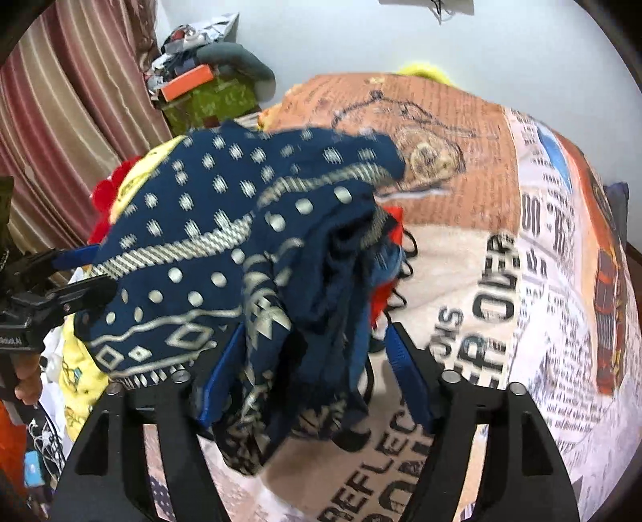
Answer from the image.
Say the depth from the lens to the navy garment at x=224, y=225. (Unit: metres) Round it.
Around 0.15 m.
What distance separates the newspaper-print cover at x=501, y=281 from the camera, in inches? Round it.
Around 7 in.
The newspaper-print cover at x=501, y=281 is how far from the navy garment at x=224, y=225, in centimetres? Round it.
Around 24 cm.
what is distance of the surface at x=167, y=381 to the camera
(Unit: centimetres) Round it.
Around 6 cm.
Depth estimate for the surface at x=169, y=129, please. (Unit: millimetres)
Around 1207 mm.
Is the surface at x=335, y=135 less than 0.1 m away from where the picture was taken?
No.
